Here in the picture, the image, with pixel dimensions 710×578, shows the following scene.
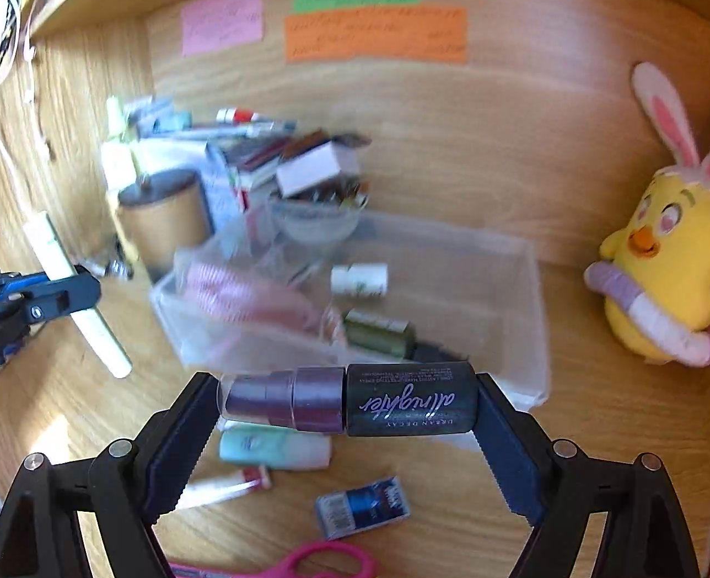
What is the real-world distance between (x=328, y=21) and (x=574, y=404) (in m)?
0.440

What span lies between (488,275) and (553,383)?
11.0cm

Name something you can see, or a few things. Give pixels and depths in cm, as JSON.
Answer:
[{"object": "mint tube", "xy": [275, 450], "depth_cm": 18.8}, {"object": "blue packet", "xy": [364, 508], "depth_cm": 16.4}, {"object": "purple cap", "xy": [318, 399], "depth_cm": 10.4}, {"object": "small red-capped tube", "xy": [220, 488], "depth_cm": 16.5}, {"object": "bin", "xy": [534, 320], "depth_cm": 18.8}]

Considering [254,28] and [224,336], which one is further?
[254,28]

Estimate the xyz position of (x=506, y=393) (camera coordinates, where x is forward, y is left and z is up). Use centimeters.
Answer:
(15.1, -7.5, -5.2)

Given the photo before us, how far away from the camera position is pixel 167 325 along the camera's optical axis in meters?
0.224

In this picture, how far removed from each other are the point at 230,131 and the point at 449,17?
25.7cm

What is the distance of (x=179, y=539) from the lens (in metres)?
0.144

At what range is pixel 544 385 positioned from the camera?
0.490 feet

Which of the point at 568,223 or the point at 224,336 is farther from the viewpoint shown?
the point at 568,223

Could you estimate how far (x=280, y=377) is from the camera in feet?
0.369

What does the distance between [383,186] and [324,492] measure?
33.0cm

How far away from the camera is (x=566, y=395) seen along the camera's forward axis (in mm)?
222

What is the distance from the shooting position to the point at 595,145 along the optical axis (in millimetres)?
267

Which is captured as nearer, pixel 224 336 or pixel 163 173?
pixel 224 336

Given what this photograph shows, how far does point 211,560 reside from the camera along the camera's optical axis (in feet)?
0.450

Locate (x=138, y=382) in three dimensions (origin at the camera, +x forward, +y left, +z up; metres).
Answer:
(0.239, 0.183, -0.080)

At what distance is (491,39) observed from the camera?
25.0cm
